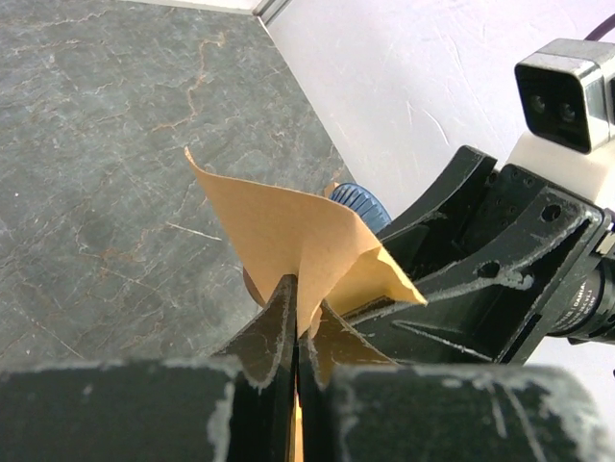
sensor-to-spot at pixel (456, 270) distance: 0.176 m
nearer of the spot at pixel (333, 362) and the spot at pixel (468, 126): The spot at pixel (333, 362)
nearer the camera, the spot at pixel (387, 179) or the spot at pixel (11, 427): The spot at pixel (11, 427)
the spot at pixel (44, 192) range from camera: 0.370 m
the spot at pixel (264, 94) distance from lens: 0.667 m
